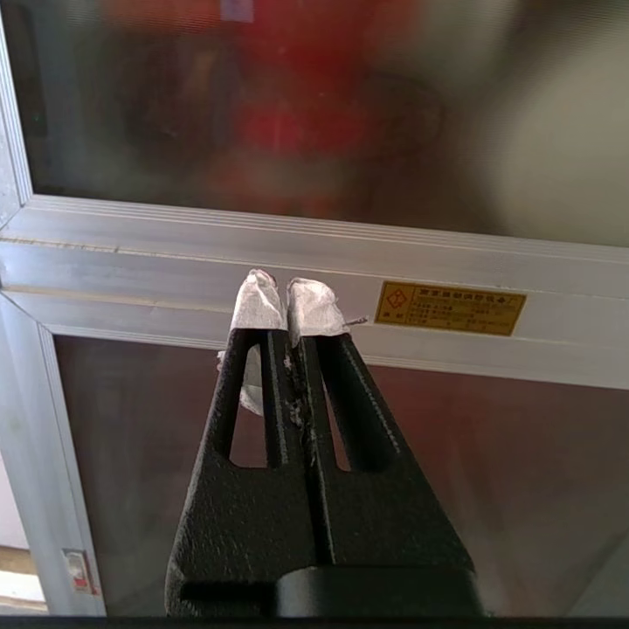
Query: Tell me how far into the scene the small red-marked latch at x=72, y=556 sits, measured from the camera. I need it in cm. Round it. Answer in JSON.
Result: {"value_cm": 59}
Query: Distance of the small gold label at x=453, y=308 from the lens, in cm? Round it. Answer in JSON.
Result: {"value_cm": 36}
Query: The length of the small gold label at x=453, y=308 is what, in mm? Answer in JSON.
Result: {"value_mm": 90}
